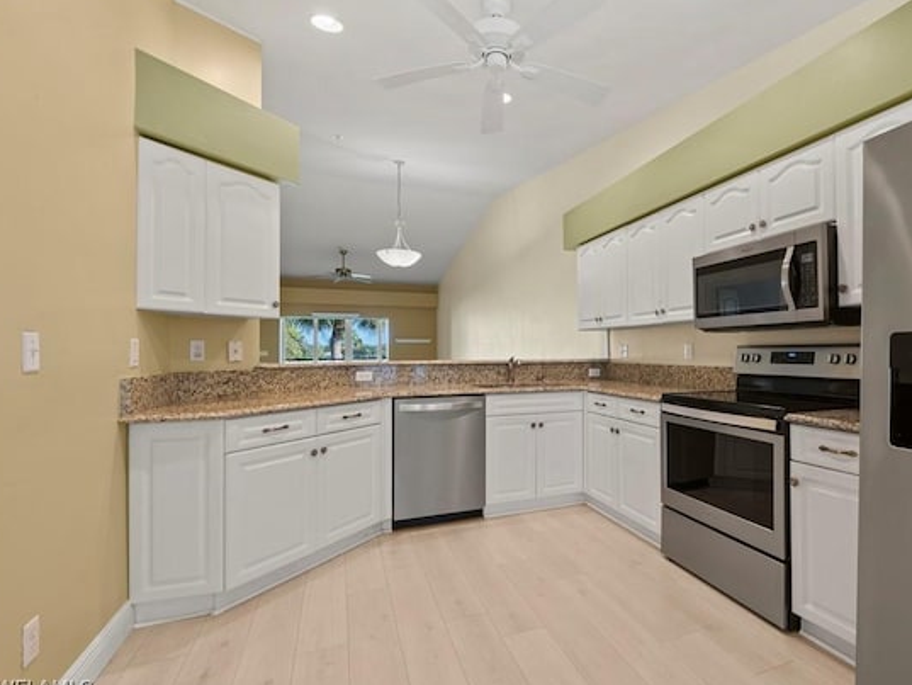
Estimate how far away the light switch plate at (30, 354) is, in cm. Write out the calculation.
Edge pixels: (30, 331), (31, 373)
Actual size ≈ 12.8 cm
Size in the image = √((31 − 30)² + (373 − 331)²) = 42 px
Focal length ≈ 490 px
Distance = focal length × actual size ÷ size in the image = 490 × 12.8 ÷ 42 = 149.3 cm
